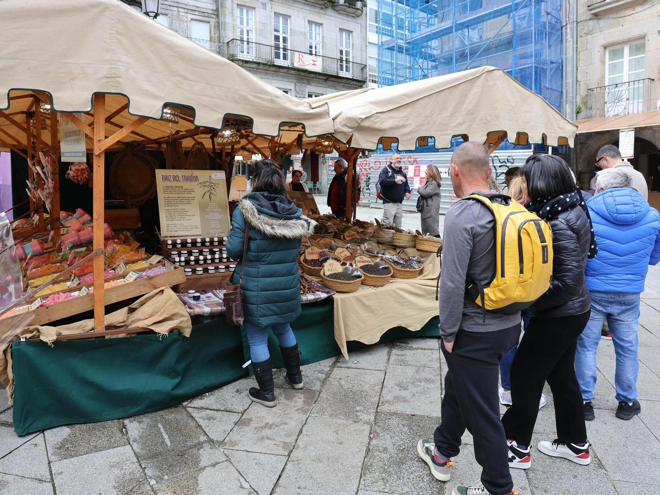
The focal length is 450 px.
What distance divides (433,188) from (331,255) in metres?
3.51

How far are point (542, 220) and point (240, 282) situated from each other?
6.46 ft

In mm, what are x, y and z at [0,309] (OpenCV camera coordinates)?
(-2124, 403, 2870)

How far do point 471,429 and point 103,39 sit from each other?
9.30ft

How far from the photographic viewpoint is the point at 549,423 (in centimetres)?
309

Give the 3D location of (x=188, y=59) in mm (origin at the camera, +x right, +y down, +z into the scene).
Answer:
(-914, -1209, 2890)

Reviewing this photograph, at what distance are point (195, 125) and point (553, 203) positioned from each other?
7.17 feet

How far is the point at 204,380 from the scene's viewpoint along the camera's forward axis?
11.2ft

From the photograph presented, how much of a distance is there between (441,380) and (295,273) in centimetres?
154

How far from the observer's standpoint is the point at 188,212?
4383 millimetres

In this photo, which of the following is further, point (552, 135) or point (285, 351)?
point (552, 135)

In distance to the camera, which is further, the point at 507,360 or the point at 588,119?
the point at 588,119

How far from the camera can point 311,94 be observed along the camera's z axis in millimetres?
27824

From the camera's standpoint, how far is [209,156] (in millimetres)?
6493

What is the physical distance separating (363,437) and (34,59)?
2919mm

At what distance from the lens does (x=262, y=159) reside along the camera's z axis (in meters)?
3.19

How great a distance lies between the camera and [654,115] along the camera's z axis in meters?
11.6

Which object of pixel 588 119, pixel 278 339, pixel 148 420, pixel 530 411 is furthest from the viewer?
pixel 588 119

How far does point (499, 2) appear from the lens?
57.4ft

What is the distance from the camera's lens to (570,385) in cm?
252

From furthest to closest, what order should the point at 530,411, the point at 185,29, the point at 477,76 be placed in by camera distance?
the point at 185,29 > the point at 477,76 > the point at 530,411

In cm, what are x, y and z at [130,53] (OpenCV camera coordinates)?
(-118, -114, 263)

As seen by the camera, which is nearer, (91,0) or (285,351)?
(91,0)
